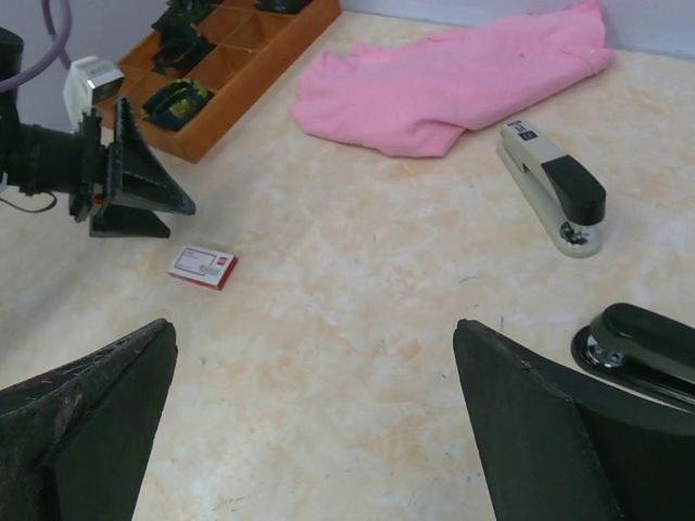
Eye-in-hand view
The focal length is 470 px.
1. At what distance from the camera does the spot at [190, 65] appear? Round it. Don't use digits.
Sixty-seven centimetres
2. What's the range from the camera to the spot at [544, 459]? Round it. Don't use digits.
Nine centimetres
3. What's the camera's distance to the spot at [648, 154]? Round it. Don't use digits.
Forty-five centimetres
